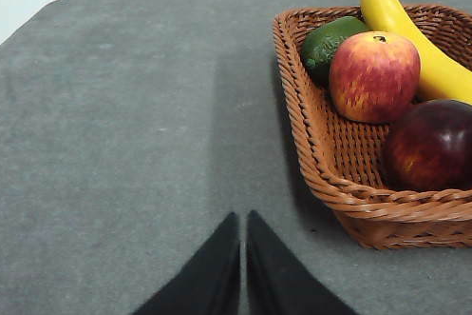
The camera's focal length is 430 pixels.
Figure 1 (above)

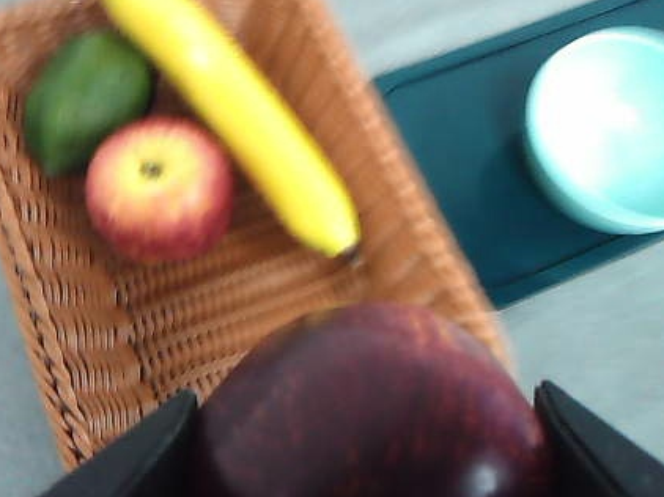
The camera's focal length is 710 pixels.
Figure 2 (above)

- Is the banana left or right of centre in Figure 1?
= right
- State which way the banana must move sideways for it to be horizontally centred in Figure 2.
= right
